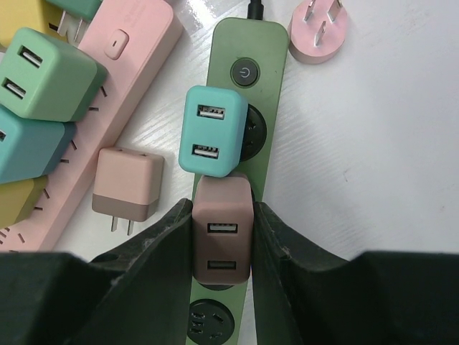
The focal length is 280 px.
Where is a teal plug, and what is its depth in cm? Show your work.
Location: (211, 133)
Opposite edges: (206, 175), (219, 89)
Size in pixels = sqrt((219 - 206)**2 + (175 - 89)**2) = 87 px
Real size ~ 3.9 cm
Distance = focal length * real size / size in pixels = 280 * 3.9 / 87 = 12.6 cm
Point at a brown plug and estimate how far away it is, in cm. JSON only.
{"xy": [222, 241], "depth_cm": 11.8}
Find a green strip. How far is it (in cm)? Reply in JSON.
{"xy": [269, 43], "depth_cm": 16.3}
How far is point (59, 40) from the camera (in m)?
0.150
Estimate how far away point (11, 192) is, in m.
0.167
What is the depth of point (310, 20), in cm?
16.9
